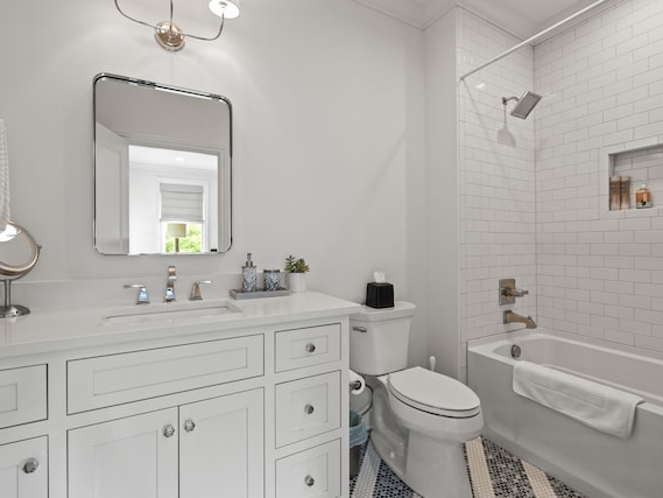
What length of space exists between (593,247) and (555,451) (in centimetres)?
136

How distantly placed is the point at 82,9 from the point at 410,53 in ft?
6.31

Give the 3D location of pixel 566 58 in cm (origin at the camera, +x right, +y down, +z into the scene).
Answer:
(171, -138, 250)

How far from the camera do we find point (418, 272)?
8.05ft

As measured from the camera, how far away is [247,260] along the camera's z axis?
1.84m

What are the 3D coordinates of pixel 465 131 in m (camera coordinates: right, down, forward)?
(0.88, -0.78, 2.28)

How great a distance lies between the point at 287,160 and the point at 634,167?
2.21 metres

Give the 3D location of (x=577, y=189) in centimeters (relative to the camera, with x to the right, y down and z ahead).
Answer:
(174, -42, 242)

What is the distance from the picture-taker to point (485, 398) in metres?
2.16

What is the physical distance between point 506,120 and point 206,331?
245 centimetres

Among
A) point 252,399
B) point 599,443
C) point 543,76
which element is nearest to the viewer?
point 252,399

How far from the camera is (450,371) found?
2.27 m

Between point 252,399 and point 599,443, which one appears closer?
point 252,399

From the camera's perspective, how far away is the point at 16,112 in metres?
1.44

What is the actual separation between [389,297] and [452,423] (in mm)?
766

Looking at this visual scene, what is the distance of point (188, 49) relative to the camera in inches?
68.0

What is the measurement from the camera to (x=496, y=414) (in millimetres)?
2097

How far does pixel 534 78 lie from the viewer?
2.71m

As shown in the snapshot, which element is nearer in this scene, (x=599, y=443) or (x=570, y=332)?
(x=599, y=443)

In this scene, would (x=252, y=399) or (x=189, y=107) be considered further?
(x=189, y=107)

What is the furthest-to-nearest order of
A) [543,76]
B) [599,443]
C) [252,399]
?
[543,76] > [599,443] > [252,399]

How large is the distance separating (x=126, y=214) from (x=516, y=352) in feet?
8.18

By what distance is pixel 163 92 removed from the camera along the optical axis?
5.51 ft
